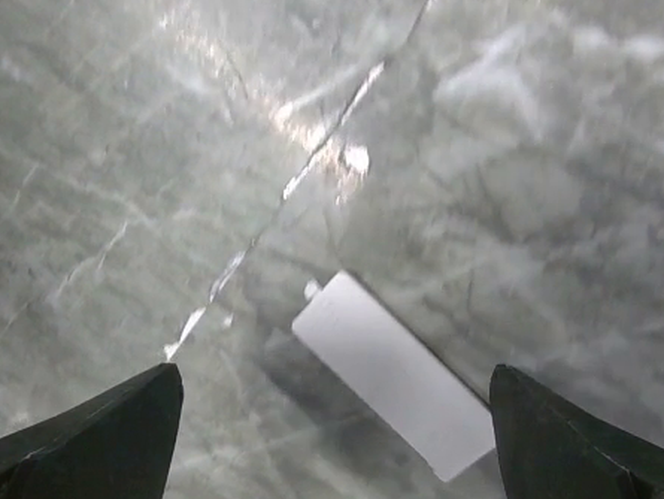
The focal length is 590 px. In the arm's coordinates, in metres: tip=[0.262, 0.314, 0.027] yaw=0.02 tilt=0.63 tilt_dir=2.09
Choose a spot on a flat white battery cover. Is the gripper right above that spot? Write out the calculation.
Flat white battery cover: at (394, 375)
Spot straight below the gripper: (353, 358)
Error right in the image: about 0.012 m
Error up in the image: about -0.003 m
Image right, in the arm's axes = (cos(yaw), sin(yaw)) = (cos(0.02), sin(0.02)) = (1.000, 0.020)
Image up, in the arm's axes = (-sin(yaw), cos(yaw)) = (-0.020, 1.000)
Move = error right * image right + error up * image up = 0.012 * (1.000, 0.020) + (-0.003) * (-0.020, 1.000) = (0.012, -0.003) m
Goal = tip + move = (0.262, 0.314) + (0.012, -0.003) = (0.274, 0.311) m
Distance to move = sqrt(0.012^2 + (-0.003)^2) = 0.012 m
Lined up (within 0.02 m)? 0.012 < 0.02, so yes
